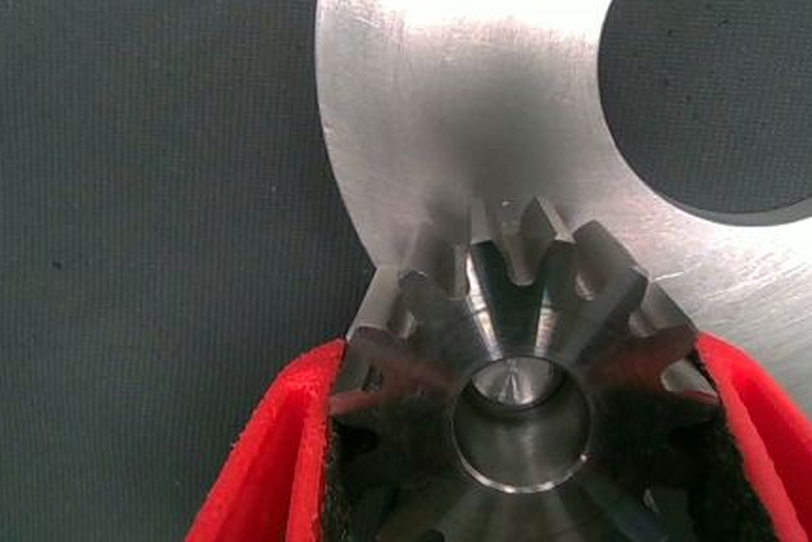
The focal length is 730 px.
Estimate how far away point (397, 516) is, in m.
0.082
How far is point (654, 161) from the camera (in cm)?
11.8
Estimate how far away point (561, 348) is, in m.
0.077
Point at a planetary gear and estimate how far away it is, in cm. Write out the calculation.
Pixel: (520, 386)
Endpoints: (351, 328), (690, 476)
Apparent size = sqrt((690 - 351)^2 + (476 - 328)^2) = 370 px
Physical size: about 4.1 cm
Depth = focal length * physical size / apparent size = 730 * 4.1 / 370 = 8.1 cm
